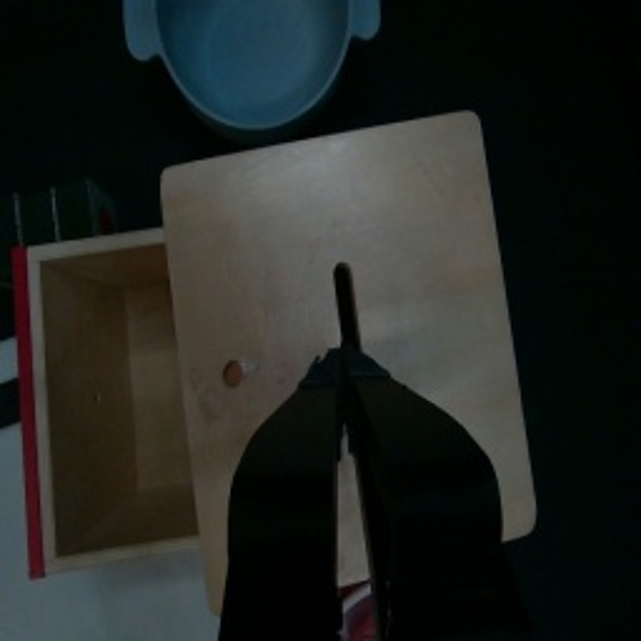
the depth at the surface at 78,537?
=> The depth is 19.2 cm.
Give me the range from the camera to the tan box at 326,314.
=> 17.5 cm from the camera.
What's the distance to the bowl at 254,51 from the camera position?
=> The bowl at 254,51 sits about 28.2 cm away.
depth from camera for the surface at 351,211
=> That's 17.9 cm.
